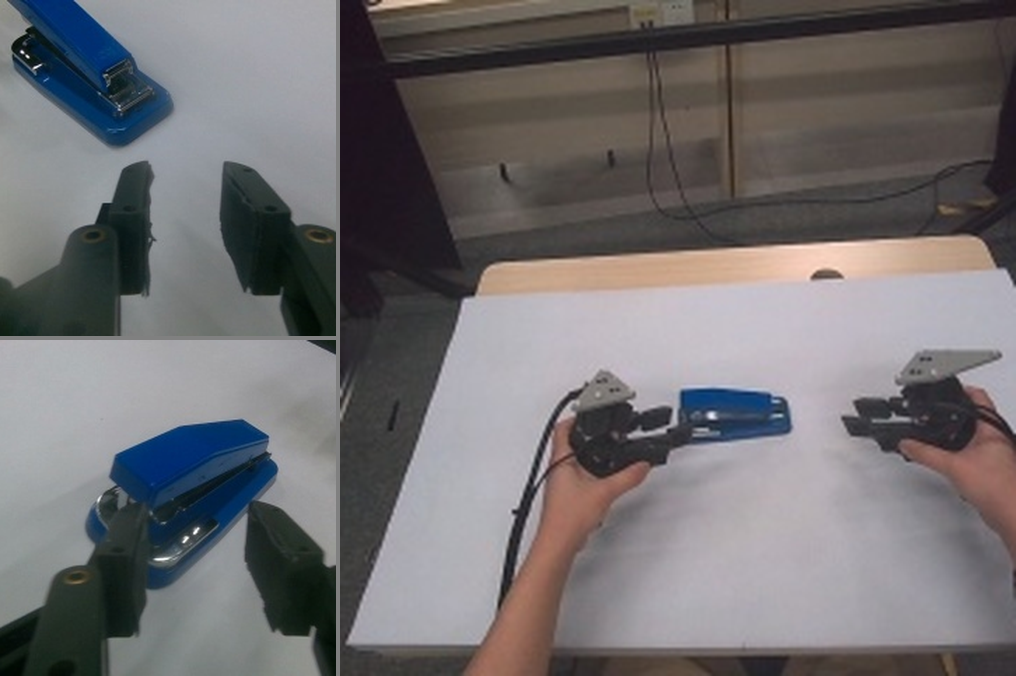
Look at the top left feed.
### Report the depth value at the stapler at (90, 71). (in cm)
I'd estimate 16.7 centimetres.

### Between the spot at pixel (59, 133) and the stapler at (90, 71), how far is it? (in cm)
Roughly 4.3 centimetres in a straight line.

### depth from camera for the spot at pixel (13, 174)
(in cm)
The depth is 16.8 centimetres.

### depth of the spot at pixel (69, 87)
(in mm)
I'd estimate 190 millimetres.

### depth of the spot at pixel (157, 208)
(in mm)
149 millimetres from the camera.

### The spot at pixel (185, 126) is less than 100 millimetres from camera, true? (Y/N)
N

